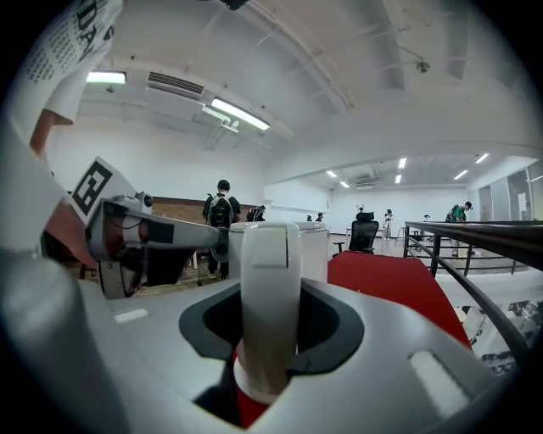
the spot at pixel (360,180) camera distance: 4.7 m
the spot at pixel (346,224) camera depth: 5.0 m
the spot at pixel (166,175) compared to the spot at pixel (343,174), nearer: the spot at pixel (166,175)
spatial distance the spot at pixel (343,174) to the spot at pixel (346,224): 2.1 m
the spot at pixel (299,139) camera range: 2.8 m
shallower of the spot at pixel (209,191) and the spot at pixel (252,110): the spot at pixel (252,110)
